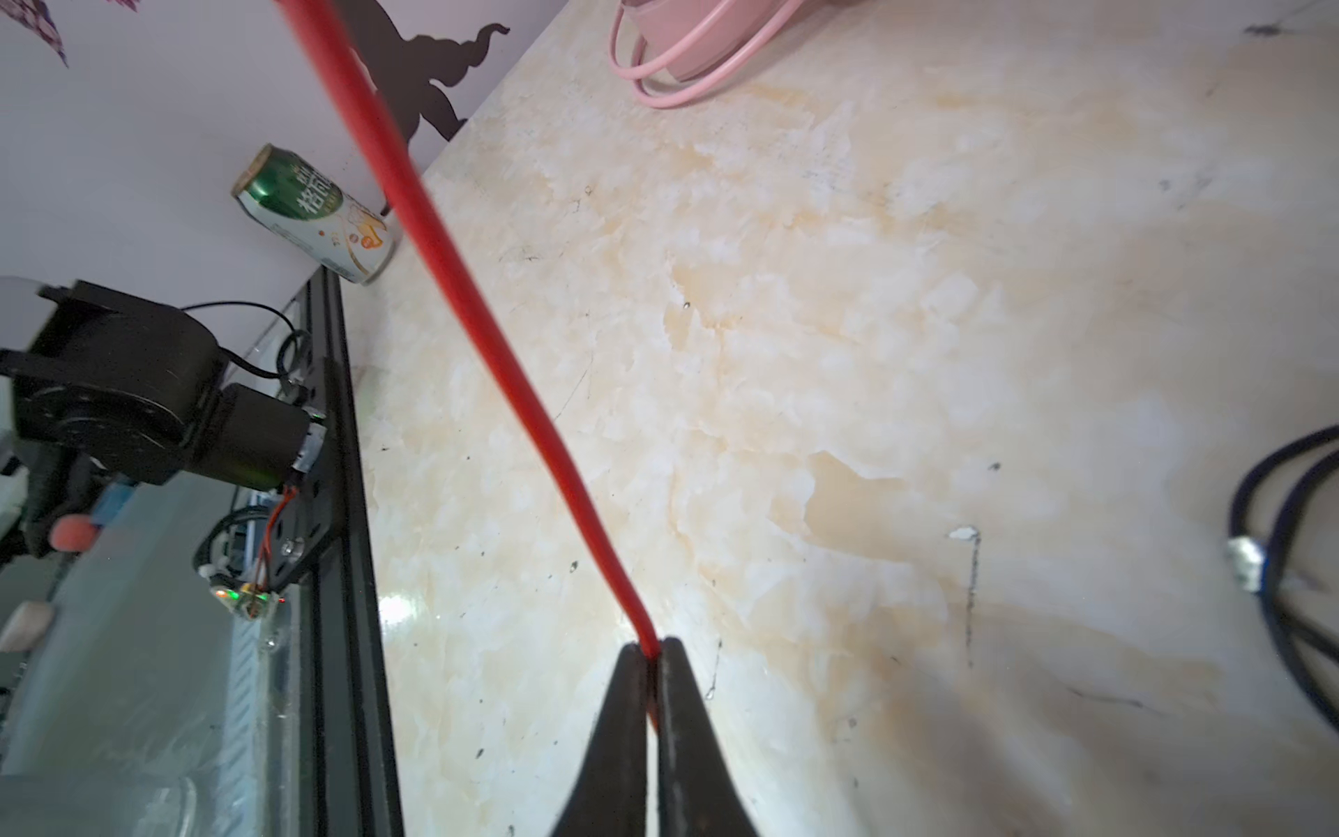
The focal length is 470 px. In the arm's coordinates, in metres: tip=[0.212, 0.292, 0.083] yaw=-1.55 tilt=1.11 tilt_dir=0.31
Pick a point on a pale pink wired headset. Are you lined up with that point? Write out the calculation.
Pale pink wired headset: at (690, 33)
Spot straight below the gripper: (761, 681)
Error right in the image ≈ 0.019 m, after correcting for the viewing angle (in raw pixels, the point is left of the landing spot)
Error up in the image ≈ 0.285 m
Image right, in the arm's axes = (cos(yaw), sin(yaw)) = (cos(-1.55), sin(-1.55)) = (0.021, -1.000)
Image up, in the arm's axes = (-sin(yaw), cos(yaw)) = (1.000, 0.021)
Move = error right · image right + error up · image up = 0.019 · (0.021, -1.000) + 0.285 · (1.000, 0.021) = (0.285, -0.013) m
Target = tip + move = (0.212, 0.292) + (0.285, -0.013) = (0.497, 0.279) m
Distance to move = √(0.285² + (-0.013)²) = 0.285 m
Lined up (within 0.02 m)? 0.285 ≥ 0.02, so no
